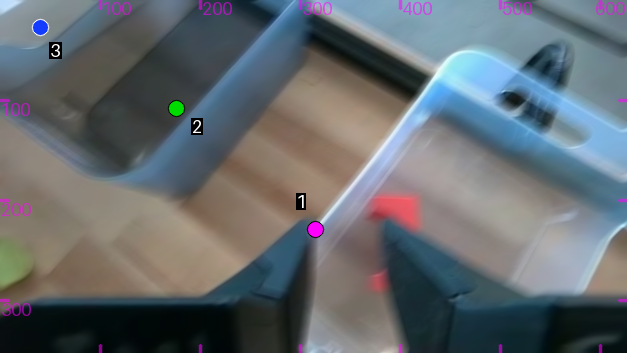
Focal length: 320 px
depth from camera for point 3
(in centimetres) 25.3
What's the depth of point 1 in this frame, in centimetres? 16.1
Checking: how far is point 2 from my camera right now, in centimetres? 26.8
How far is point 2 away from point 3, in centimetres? 12.1
